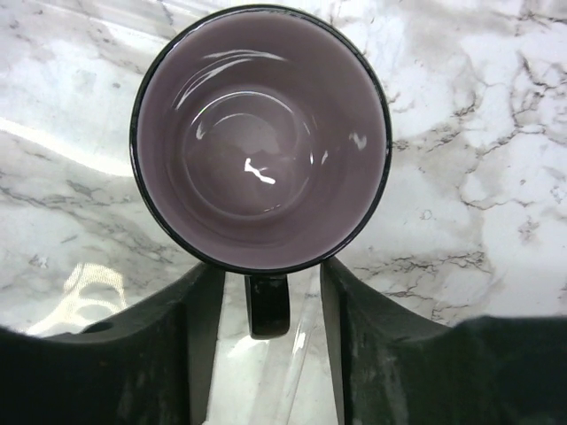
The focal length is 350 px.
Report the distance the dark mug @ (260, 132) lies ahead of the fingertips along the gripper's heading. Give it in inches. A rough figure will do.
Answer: about 2 in
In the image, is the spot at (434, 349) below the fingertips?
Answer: yes
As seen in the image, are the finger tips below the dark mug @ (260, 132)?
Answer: yes
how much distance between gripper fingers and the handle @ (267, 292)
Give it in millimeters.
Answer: about 14 mm
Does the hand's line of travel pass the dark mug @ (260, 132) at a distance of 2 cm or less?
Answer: no
